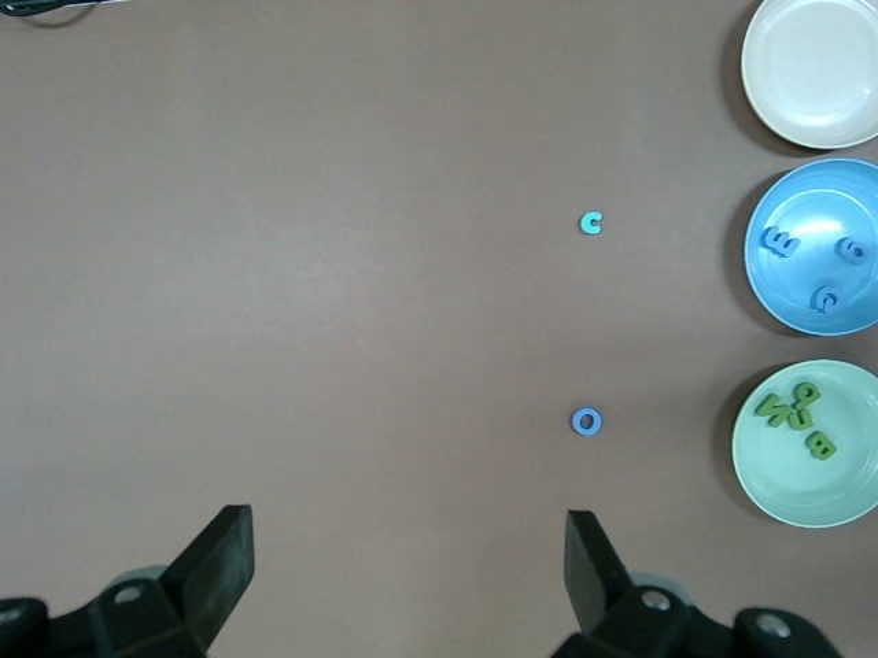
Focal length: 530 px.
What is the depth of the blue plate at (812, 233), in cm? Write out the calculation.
Physical size ≈ 19.2 cm
Edge pixels: (811, 163), (811, 333)
Size in pixels = 333 - 163 = 170 px
Distance from the camera = focal length * physical size / size in pixels = 530 * 19.2 / 170 = 59.9 cm
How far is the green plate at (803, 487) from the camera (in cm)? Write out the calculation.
Physical size ≈ 19.5 cm
Edge pixels: (805, 362), (805, 527)
Size in pixels = 527 - 362 = 165 px
Distance from the camera = focal length * physical size / size in pixels = 530 * 19.5 / 165 = 62.6 cm
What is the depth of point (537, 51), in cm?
61.1
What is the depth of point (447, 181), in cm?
62.4
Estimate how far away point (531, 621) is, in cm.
66.1
